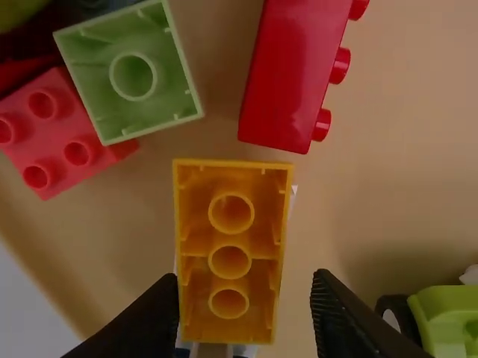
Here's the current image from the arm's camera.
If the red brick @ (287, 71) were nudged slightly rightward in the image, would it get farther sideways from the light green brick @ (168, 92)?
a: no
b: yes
b
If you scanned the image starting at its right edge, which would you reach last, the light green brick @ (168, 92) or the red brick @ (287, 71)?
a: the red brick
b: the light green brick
b
